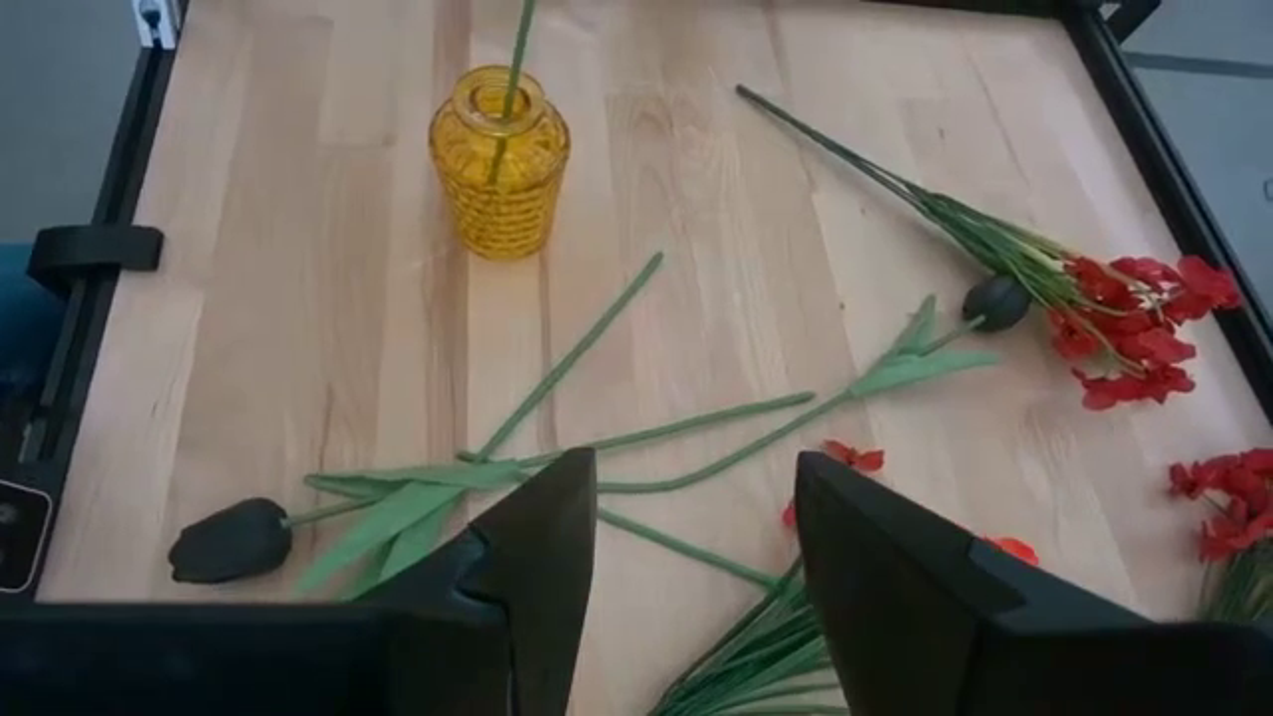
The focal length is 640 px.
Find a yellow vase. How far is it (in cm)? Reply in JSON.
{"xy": [502, 156], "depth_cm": 31.8}
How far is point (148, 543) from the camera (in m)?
0.296
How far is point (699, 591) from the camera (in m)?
0.329
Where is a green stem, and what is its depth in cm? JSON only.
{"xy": [611, 518], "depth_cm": 33.5}
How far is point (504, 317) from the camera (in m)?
0.374
